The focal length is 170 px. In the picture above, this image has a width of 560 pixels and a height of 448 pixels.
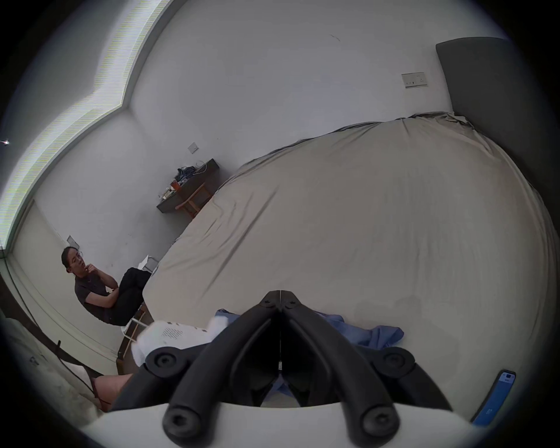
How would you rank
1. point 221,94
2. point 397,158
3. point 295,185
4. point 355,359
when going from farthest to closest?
point 221,94 > point 295,185 > point 397,158 > point 355,359

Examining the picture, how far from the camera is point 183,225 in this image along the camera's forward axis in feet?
7.167

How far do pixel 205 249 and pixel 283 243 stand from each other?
0.443m

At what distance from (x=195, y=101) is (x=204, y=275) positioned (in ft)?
5.219

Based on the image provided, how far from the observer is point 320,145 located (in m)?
0.985

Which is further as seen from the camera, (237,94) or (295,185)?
(237,94)

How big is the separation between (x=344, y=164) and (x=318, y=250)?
1.477 feet

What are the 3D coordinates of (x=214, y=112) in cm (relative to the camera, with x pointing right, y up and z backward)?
(-60.6, 104.1, -124.3)

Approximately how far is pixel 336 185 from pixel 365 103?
2.612 feet

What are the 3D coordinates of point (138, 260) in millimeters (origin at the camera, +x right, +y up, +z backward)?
(-1829, -464, -1608)

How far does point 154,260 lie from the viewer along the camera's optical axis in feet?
5.254

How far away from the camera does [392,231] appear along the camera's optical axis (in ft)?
1.132

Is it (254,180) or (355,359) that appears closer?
(355,359)

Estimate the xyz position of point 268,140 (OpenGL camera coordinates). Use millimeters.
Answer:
(-100, 732, -1331)

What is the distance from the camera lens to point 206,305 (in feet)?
1.551

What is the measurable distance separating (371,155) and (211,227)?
88.9 cm

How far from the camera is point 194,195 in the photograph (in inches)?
59.41

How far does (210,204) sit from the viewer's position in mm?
1224

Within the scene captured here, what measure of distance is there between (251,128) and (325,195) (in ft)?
3.596

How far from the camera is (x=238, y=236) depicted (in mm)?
669

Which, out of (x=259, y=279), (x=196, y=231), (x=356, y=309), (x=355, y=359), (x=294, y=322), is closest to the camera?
(x=355, y=359)

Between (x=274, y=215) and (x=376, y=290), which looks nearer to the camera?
(x=376, y=290)

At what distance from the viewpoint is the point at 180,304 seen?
540mm
